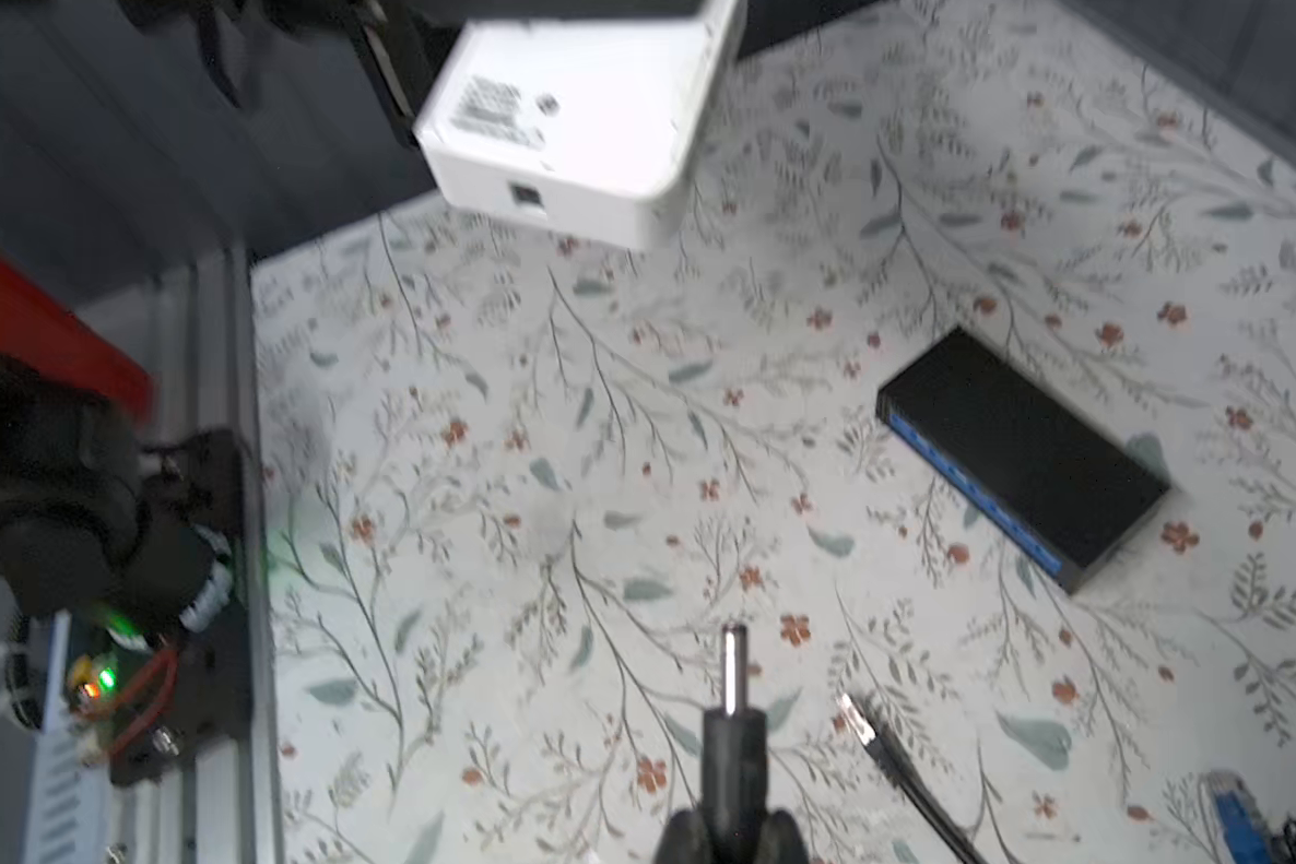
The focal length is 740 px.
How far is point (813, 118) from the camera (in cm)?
59.7
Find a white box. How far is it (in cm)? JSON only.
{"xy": [576, 111], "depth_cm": 19.9}
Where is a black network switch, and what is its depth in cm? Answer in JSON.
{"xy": [1031, 461], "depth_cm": 38.0}
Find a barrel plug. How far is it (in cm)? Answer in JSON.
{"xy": [732, 737], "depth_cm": 8.8}
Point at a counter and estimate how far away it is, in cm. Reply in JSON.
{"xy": [520, 428], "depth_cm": 47.5}
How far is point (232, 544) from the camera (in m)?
0.454
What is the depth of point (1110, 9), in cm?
63.8
